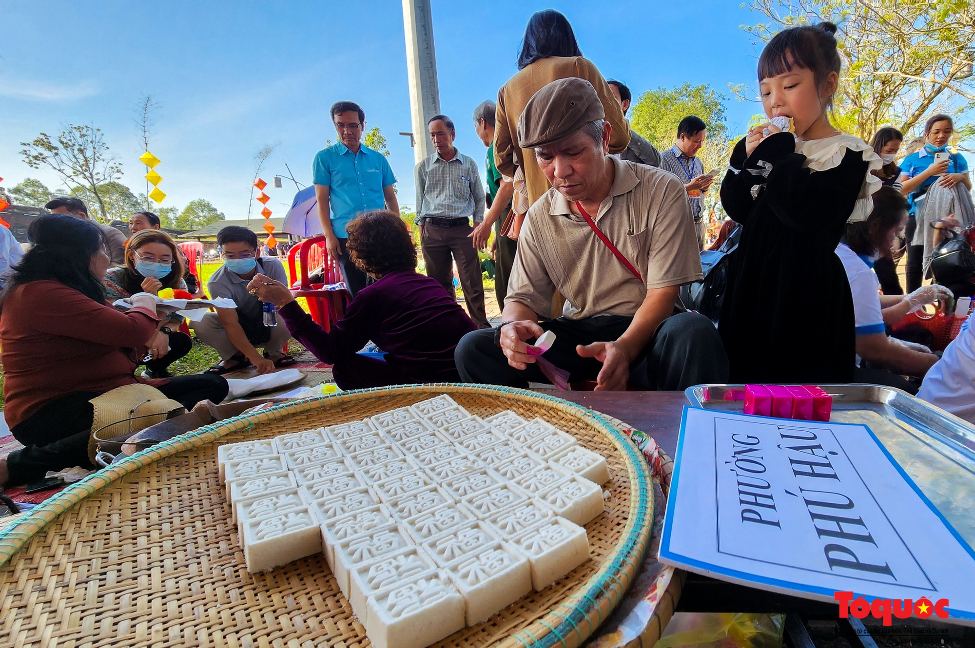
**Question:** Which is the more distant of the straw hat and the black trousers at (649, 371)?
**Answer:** straw hat

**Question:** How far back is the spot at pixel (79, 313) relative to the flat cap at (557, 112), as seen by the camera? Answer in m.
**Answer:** 0.52

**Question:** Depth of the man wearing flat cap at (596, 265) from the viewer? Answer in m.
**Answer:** 1.65

